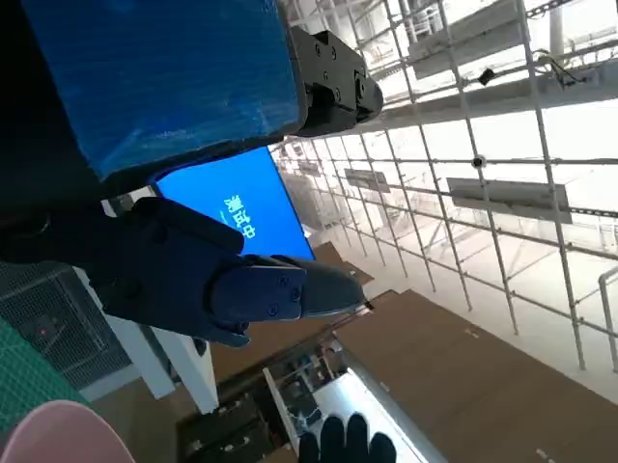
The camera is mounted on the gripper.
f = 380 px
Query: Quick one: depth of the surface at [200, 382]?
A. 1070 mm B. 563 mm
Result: A.
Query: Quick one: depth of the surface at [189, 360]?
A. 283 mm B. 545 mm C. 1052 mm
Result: C.
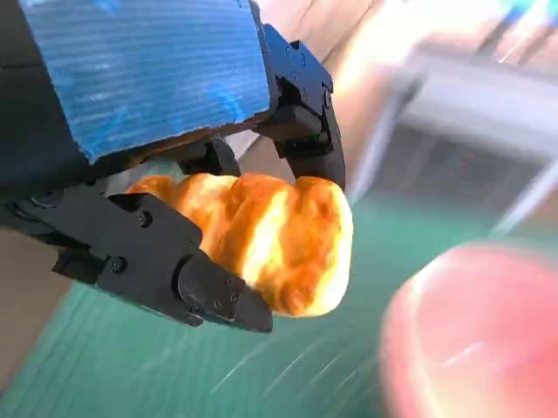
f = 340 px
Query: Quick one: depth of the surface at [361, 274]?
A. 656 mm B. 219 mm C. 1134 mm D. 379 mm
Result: D.
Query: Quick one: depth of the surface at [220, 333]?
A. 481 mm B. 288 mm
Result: B.
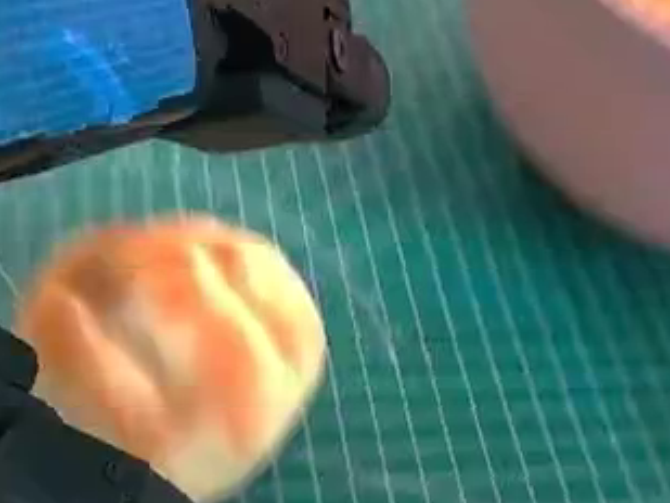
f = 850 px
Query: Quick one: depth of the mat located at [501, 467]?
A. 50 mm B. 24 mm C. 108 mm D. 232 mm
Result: D.
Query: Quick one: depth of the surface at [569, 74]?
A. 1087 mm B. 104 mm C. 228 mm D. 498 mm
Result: C.
